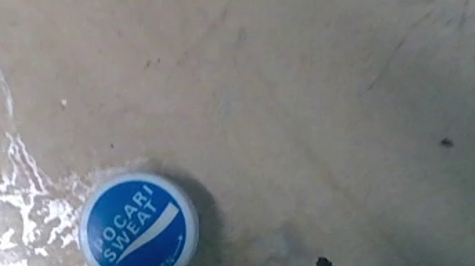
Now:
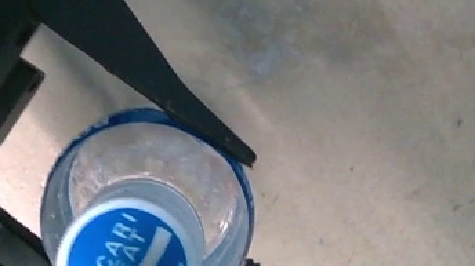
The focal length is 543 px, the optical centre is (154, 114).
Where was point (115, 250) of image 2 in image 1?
moved
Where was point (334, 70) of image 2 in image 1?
out of view
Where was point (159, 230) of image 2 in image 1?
moved
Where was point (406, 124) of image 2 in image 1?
out of view
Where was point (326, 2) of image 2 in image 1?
out of view
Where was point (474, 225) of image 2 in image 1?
out of view
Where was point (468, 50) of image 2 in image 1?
out of view
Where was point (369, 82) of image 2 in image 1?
out of view
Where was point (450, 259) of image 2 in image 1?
out of view
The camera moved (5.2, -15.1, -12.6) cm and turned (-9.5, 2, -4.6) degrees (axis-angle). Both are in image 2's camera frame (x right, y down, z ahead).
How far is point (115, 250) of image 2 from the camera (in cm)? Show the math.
In image 1: it moved, so can't triangulate
Estimated depth ≈ 11.6 cm
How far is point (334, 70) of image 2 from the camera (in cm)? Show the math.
In image 1: out of view, so can't triangulate
Estimated depth ≈ 27.1 cm
